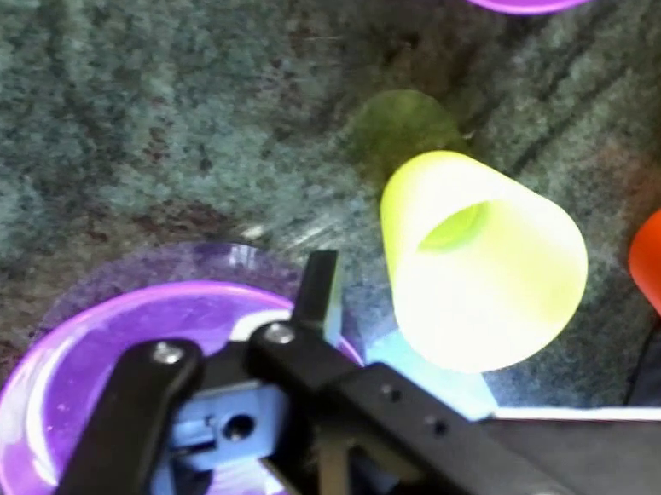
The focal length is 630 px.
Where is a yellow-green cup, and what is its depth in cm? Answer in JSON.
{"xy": [483, 267], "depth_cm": 29.9}
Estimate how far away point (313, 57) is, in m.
0.273
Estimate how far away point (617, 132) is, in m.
0.318
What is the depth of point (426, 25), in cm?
27.8
